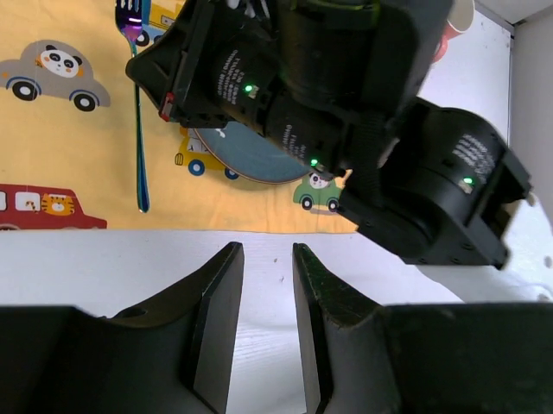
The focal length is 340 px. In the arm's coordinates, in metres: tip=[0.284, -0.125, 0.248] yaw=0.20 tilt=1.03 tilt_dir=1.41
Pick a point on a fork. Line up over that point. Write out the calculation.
Fork: at (133, 25)
Spot straight below the gripper: (158, 236)
Offset right in the image ≈ -0.030 m
Offset up in the image ≈ 0.215 m
Image right, in the arm's axes = (cos(yaw), sin(yaw)) = (cos(0.20), sin(0.20)) = (0.980, 0.199)
Image up, in the arm's axes = (-sin(yaw), cos(yaw)) = (-0.199, 0.980)
Move = offset right × image right + offset up × image up = -0.030 × (0.980, 0.199) + 0.215 × (-0.199, 0.980) = (-0.072, 0.205) m
Goal = tip + move = (0.284, -0.125) + (-0.072, 0.205) = (0.212, 0.080) m
Length of the move = √((-0.072)² + 0.205²) = 0.217 m
Lined up to begin with (within 0.02 m)? 0.217 ≥ 0.02, so no
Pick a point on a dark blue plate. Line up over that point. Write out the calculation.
Dark blue plate: at (244, 151)
Spot straight below the gripper: (158, 236)
Offset right in the image ≈ 0.090 m
Offset up in the image ≈ 0.096 m
Image right, in the arm's axes = (cos(yaw), sin(yaw)) = (cos(0.20), sin(0.20)) = (0.980, 0.199)
Image up, in the arm's axes = (-sin(yaw), cos(yaw)) = (-0.199, 0.980)
Move = offset right × image right + offset up × image up = 0.090 × (0.980, 0.199) + 0.096 × (-0.199, 0.980) = (0.069, 0.112) m
Goal = tip + move = (0.284, -0.125) + (0.069, 0.112) = (0.353, -0.013) m
Length of the move = √(0.069² + 0.112²) = 0.132 m
Lined up to begin with (within 0.02 m)? 0.132 ≥ 0.02, so no
